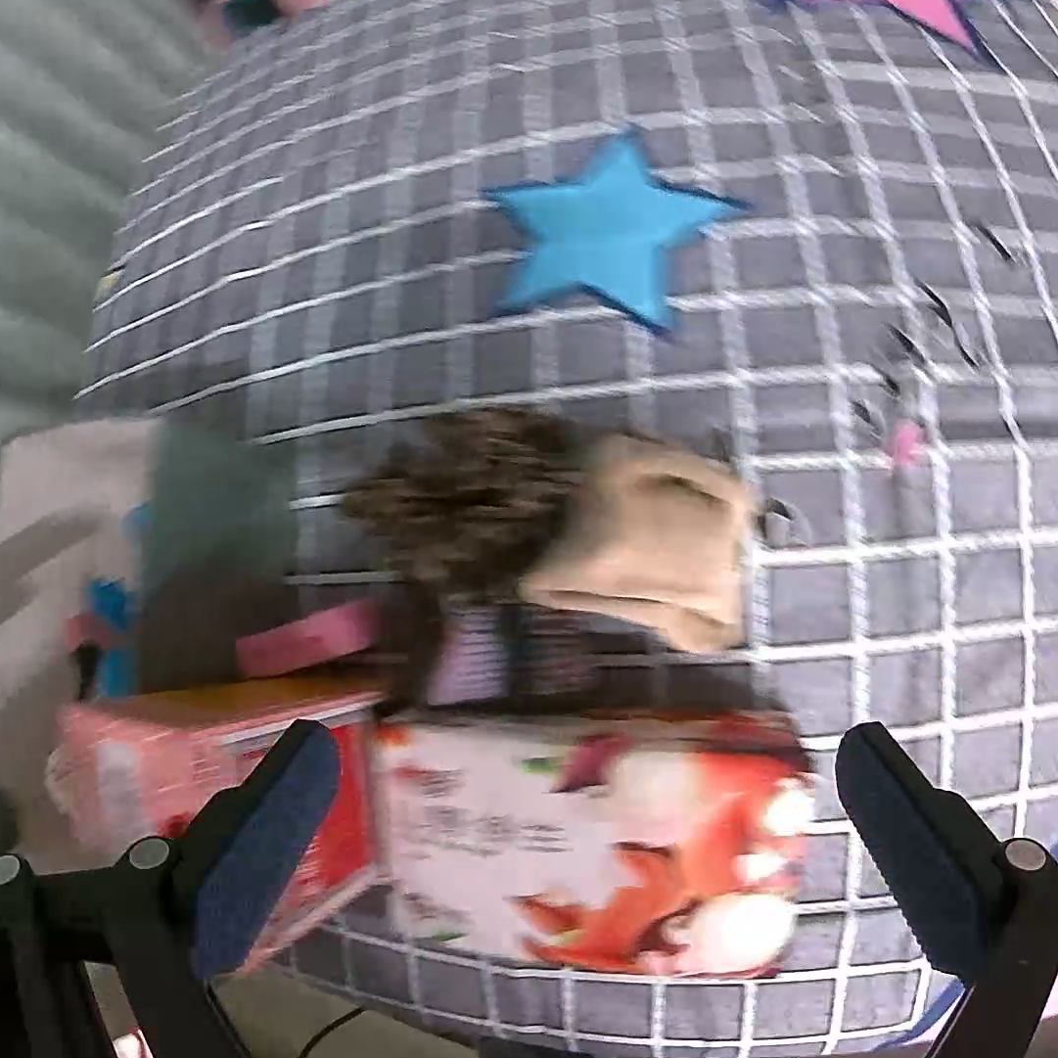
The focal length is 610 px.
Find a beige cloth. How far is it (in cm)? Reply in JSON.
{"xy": [648, 542], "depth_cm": 18.8}
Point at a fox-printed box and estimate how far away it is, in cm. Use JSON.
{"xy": [621, 843], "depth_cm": 17.4}
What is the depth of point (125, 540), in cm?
30.9
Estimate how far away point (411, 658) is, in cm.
20.2
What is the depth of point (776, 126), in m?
0.243
